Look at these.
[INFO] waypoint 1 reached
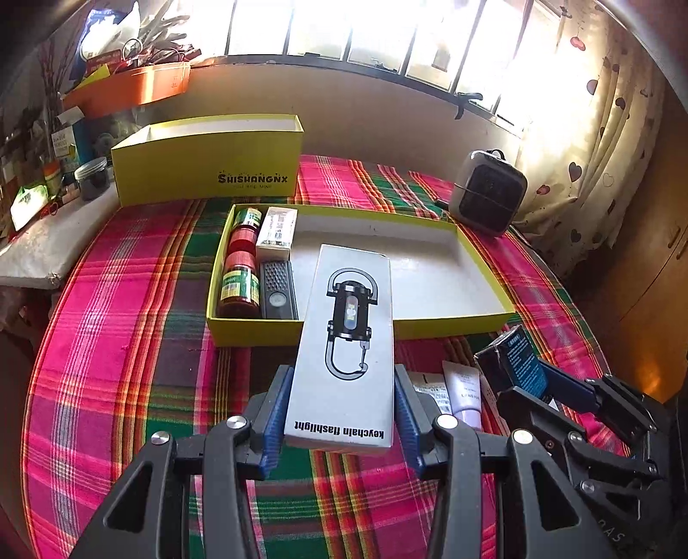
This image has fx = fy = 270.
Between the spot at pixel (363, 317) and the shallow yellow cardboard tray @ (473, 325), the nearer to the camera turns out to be the spot at pixel (363, 317).
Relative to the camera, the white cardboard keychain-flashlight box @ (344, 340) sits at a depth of 11.3 centimetres.
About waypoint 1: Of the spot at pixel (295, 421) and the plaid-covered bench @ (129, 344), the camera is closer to the spot at pixel (295, 421).
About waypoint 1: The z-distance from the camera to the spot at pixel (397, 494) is 13.7 centimetres.
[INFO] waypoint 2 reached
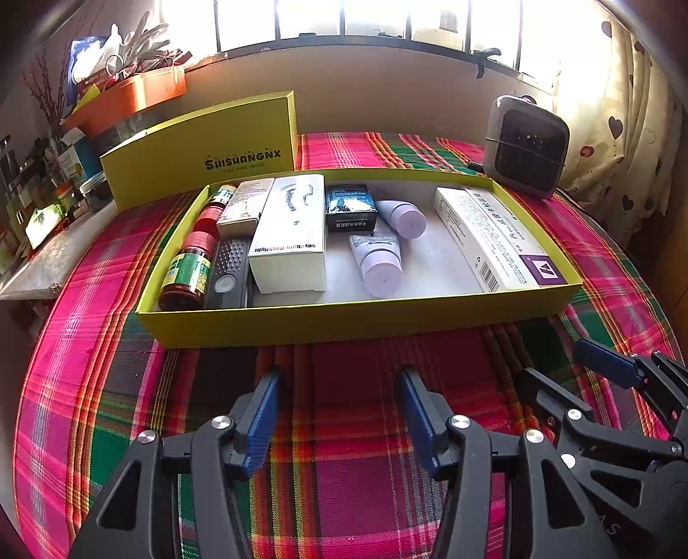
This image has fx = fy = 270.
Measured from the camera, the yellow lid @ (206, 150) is 24.1 centimetres away.
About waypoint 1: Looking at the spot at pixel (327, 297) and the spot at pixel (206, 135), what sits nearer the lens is the spot at pixel (327, 297).
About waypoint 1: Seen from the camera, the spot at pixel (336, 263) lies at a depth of 13.9 centimetres.
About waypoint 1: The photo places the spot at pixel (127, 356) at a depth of 15.4 centimetres.
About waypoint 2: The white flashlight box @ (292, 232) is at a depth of 14.6 centimetres.
